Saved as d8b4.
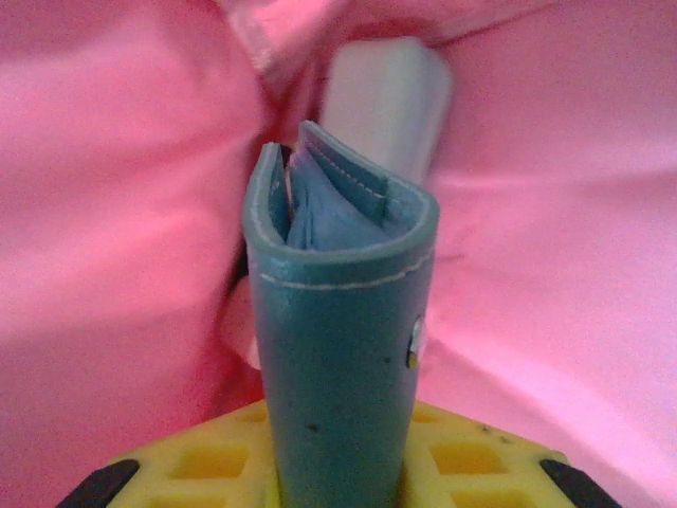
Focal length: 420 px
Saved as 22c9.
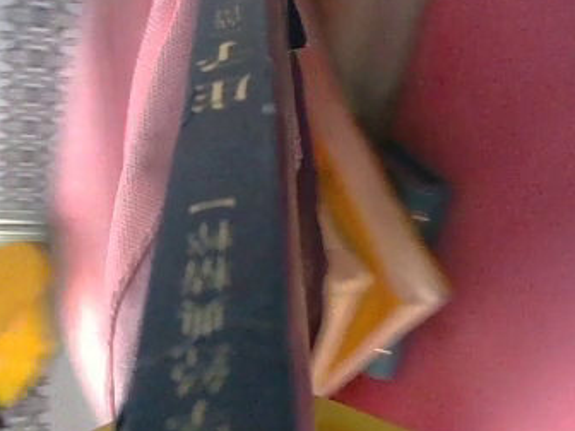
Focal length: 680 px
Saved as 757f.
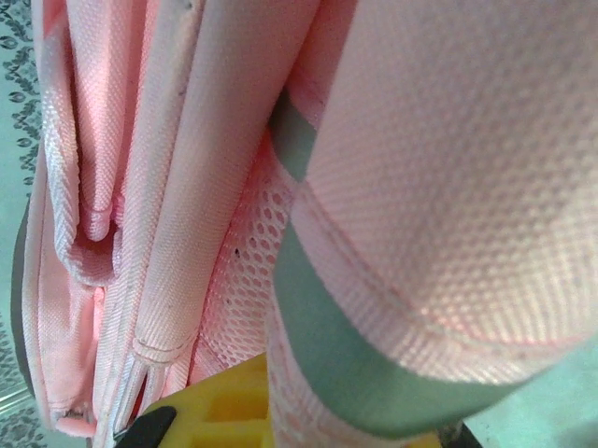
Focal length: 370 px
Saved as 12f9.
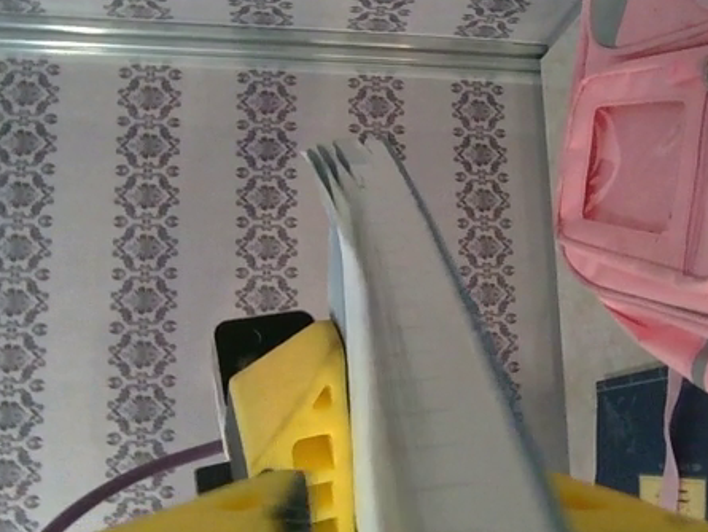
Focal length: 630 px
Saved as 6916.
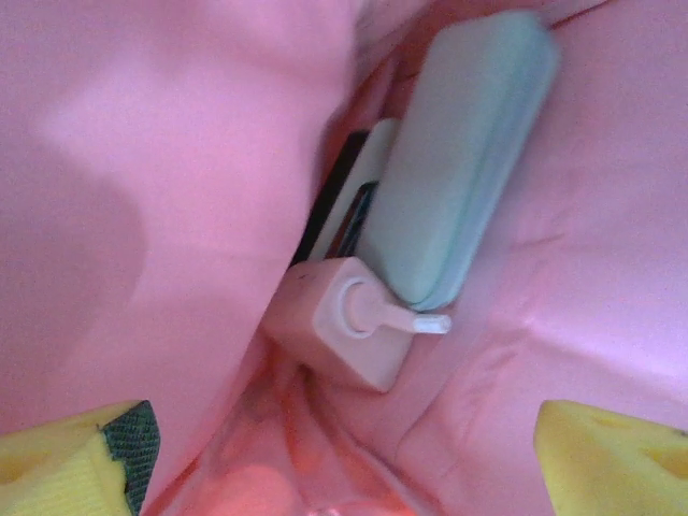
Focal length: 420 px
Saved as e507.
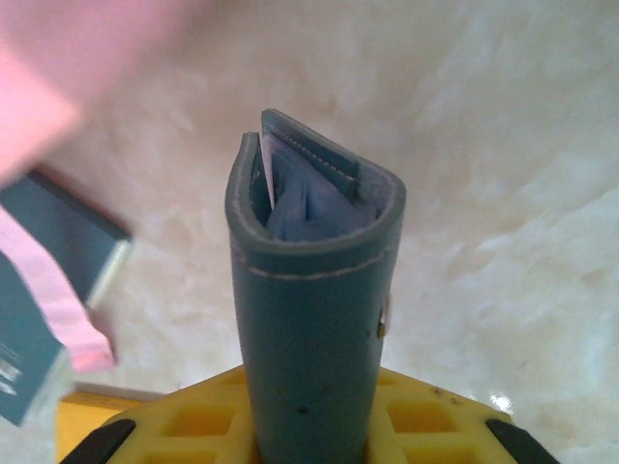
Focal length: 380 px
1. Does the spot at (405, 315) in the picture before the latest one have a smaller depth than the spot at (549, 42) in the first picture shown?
Nope
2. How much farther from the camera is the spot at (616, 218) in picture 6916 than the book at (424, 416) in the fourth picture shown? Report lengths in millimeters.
94 mm
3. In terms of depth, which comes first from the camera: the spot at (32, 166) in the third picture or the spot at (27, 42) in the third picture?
The spot at (27, 42) in the third picture
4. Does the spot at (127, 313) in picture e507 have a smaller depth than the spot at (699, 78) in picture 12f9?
Yep
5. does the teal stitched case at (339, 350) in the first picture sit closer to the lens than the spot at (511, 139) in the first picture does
Yep
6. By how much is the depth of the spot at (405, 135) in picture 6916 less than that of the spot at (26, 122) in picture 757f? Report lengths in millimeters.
204 mm
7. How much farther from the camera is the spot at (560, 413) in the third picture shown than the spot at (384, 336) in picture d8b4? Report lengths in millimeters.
118 mm
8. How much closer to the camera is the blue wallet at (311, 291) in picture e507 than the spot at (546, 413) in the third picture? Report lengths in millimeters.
125 mm
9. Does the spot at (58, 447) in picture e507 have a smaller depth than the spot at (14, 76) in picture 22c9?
Yep
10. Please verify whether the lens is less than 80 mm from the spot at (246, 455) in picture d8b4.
Yep
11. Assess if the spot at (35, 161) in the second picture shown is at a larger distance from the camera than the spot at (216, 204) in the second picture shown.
Yep
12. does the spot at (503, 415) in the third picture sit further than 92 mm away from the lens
Yep
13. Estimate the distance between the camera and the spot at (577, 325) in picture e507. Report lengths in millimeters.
201 mm
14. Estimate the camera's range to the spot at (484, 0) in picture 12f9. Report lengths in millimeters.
689 mm
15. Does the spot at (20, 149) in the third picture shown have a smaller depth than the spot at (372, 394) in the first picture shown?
Nope
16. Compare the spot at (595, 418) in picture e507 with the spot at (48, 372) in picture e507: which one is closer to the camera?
The spot at (595, 418) in picture e507
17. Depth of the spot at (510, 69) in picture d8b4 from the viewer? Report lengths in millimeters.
172 mm
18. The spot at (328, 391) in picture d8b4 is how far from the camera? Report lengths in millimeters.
54 mm
